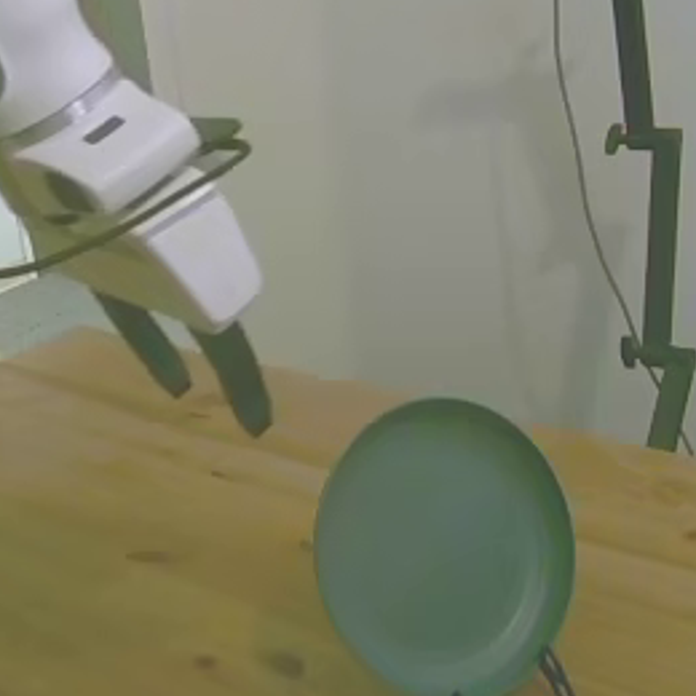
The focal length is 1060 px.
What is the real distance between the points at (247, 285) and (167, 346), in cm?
16.0
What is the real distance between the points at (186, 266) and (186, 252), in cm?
0.6
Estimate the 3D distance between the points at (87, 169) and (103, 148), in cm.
1.5
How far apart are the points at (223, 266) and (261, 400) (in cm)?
12.0
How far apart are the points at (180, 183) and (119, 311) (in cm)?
16.1
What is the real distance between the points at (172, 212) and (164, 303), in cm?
6.9
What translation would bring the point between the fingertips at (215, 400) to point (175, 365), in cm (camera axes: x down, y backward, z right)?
-1.7, -2.8, -2.6
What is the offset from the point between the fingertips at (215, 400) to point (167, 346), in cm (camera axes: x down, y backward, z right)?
-3.0, -2.3, -3.1
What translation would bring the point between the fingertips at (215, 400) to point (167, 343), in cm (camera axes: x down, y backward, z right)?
-3.1, -2.3, -3.1
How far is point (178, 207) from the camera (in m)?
0.506
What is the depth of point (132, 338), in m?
0.661
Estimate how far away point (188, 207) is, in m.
0.508
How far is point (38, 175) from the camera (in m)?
0.523
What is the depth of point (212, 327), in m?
0.563
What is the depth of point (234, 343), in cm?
57.7
